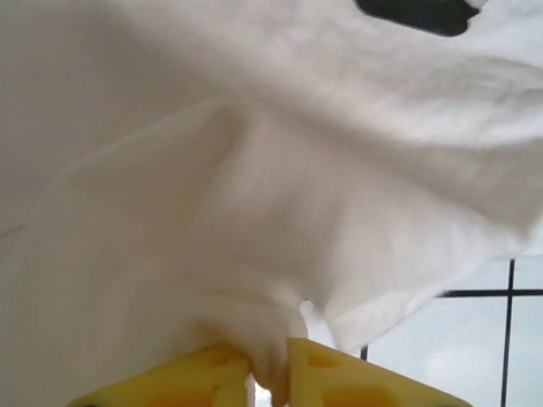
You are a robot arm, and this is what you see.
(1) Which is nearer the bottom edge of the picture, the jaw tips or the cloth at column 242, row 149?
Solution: The jaw tips
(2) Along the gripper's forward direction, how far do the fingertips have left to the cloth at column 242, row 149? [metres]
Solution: 0.098 m
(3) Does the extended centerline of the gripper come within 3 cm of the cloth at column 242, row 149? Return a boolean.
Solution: True
